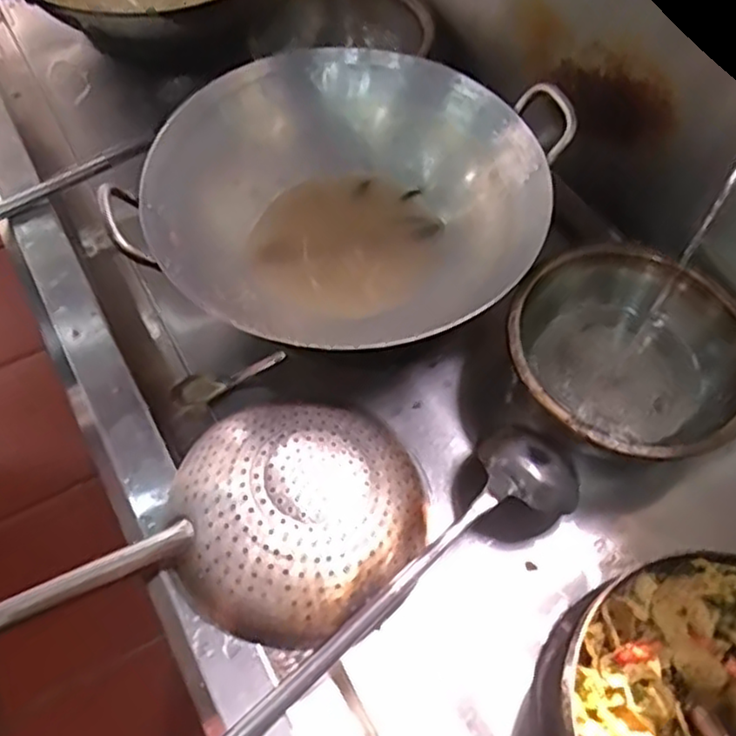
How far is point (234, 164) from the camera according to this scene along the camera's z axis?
96.8cm

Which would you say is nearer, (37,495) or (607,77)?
(607,77)

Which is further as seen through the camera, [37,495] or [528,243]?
[37,495]

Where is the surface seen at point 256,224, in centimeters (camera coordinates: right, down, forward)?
(-15.8, -20.3, 97.8)

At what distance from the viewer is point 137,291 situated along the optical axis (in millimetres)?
1025

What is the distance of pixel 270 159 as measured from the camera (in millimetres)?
992

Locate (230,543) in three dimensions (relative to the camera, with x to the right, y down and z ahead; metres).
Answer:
(-0.136, 0.174, 0.688)

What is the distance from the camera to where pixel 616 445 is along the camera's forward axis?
74.4 cm

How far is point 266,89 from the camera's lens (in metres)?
0.977

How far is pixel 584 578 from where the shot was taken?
780 mm

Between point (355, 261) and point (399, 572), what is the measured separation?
0.465 metres

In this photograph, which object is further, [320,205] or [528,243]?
[320,205]

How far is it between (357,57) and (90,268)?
52.8 cm

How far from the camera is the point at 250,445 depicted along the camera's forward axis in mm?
746

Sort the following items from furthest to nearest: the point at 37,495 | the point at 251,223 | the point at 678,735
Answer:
the point at 37,495 → the point at 251,223 → the point at 678,735

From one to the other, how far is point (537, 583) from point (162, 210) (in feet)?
2.100

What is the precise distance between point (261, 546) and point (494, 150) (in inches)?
23.56

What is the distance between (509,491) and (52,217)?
73.5 centimetres

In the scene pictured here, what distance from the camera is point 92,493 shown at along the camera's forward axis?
162.5cm

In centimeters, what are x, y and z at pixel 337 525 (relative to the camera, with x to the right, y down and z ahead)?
(-3.0, 15.8, 69.5)

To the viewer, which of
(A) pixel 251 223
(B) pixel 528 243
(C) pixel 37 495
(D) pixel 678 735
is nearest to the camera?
(D) pixel 678 735

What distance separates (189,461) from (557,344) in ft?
1.592

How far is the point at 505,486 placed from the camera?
2.537ft
